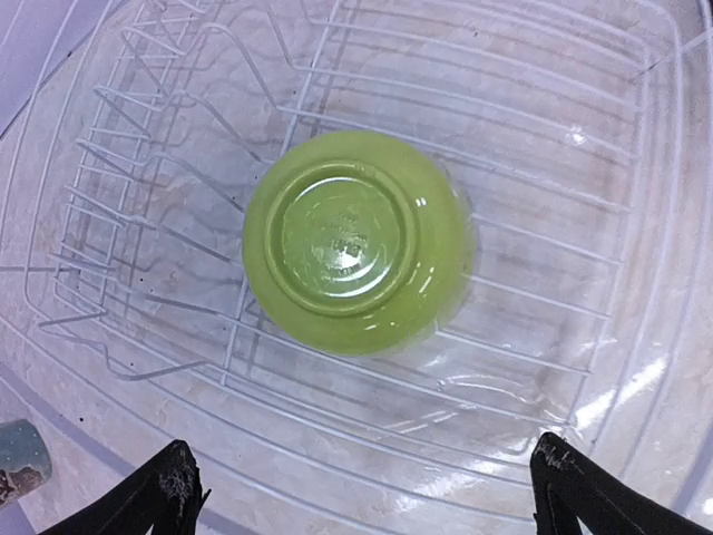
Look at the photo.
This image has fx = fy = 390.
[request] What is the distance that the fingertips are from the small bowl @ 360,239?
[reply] 82 millimetres.
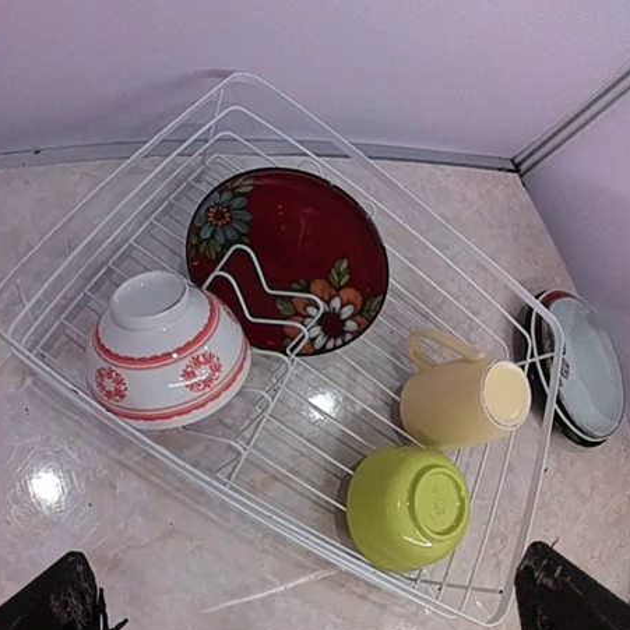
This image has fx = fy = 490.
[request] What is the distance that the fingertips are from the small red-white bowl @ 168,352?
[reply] 198 millimetres.
